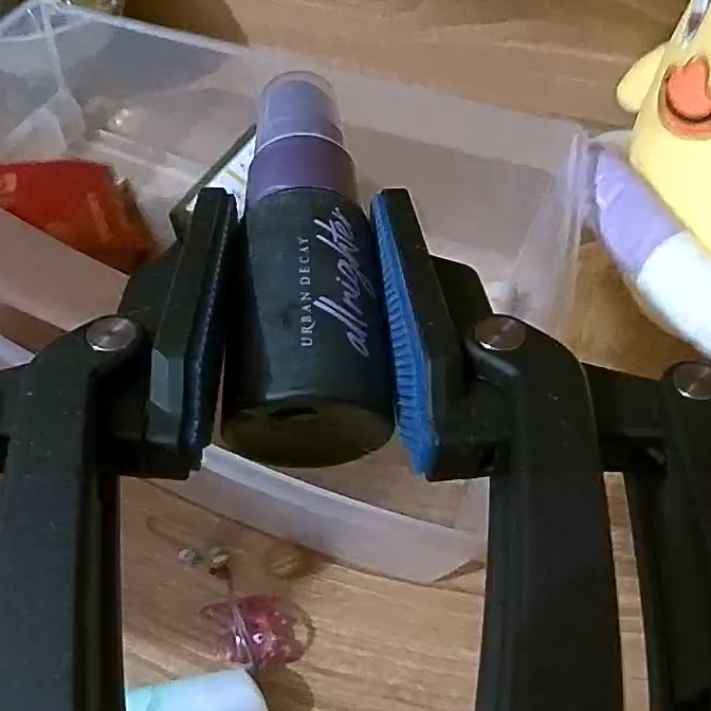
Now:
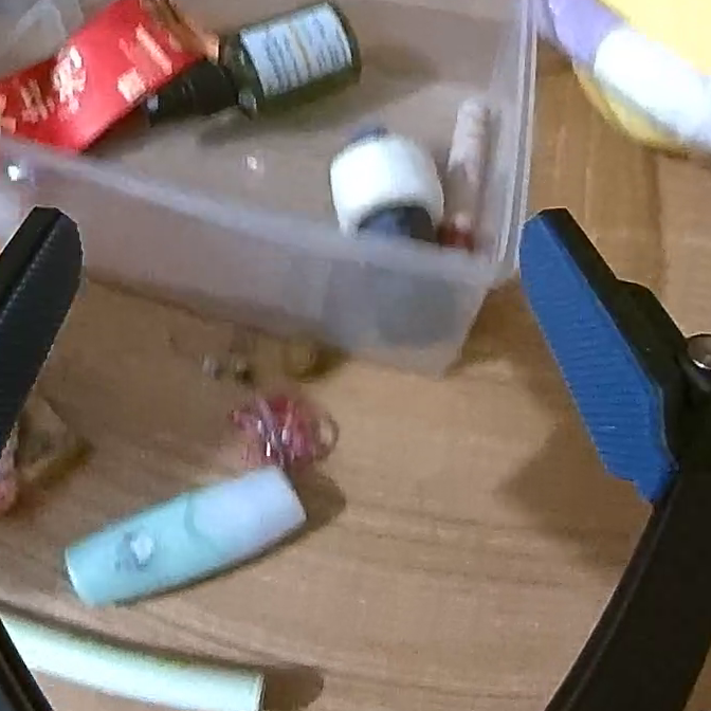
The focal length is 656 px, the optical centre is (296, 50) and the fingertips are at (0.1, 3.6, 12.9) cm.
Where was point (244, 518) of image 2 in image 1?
out of view
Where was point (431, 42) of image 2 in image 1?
[458, 198]
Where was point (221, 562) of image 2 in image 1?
out of view
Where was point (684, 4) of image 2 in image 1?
out of view
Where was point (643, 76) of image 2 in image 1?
[692, 298]
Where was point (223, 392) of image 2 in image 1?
[199, 582]
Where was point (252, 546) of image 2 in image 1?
out of view
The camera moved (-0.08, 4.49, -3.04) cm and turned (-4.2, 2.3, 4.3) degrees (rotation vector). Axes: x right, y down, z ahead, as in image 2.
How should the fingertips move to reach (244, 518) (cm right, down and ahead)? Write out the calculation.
Match in image 1: out of view, so can't triangulate
Depth by eye ≈ 15.1 cm
Right of the camera ≈ -1.5 cm
Down from the camera ≈ 13.3 cm
Offset = (right, down, depth) - fingertips = (-1.5, 13.3, 15.1) - (0.1, 3.6, 12.9) = (-1.6, 9.7, 2.2) cm
Is that point where the fingertips would close? no
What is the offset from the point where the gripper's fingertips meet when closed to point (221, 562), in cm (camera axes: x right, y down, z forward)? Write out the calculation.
Match in image 1: out of view, so can't triangulate
Depth by eye ≈ 14.3 cm
Right of the camera ≈ -2.1 cm
Down from the camera ≈ 14.5 cm
Offset = (right, down, depth) - fingertips = (-2.1, 14.5, 14.3) - (0.1, 3.6, 12.9) = (-2.2, 10.9, 1.4) cm
Is that point where the fingertips would close? no
